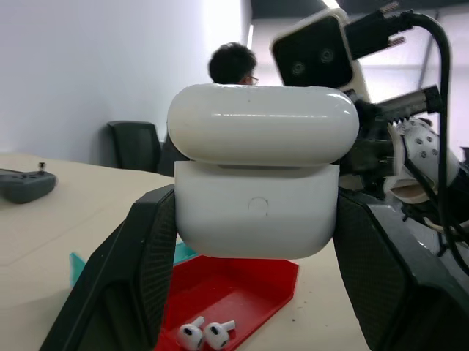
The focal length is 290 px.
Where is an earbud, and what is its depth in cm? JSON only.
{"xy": [189, 334], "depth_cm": 20.1}
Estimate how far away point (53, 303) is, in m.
0.24
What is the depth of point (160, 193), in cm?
8.9
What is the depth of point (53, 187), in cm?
52.0
